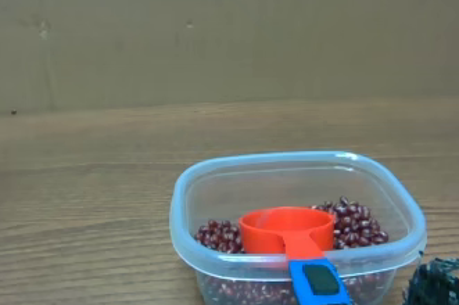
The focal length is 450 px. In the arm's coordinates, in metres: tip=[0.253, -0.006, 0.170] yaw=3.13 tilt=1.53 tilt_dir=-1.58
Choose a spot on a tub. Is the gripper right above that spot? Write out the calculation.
Tub: at (229, 294)
Spot straight below the gripper: below the picture
Offset right in the picture: about 0.016 m
Offset up in the picture: about 0.130 m
Picture right, in the arm's axes = (cos(yaw), sin(yaw)) = (cos(3.13), sin(3.13)) = (-1.000, 0.012)
Picture up, in the arm's axes = (-sin(yaw), cos(yaw)) = (-0.012, -1.000)
Move = offset right * picture right + offset up * picture up = 0.016 * (-1.000, 0.012) + 0.130 * (-0.012, -1.000) = (-0.018, -0.130) m
Target = tip + move = (0.253, -0.006) + (-0.018, -0.130) = (0.235, -0.136) m
Length of the move = sqrt((-0.018)^2 + (-0.130)^2) = 0.131 m
Lined up (within 0.02 m)? 0.131 >= 0.02, so no
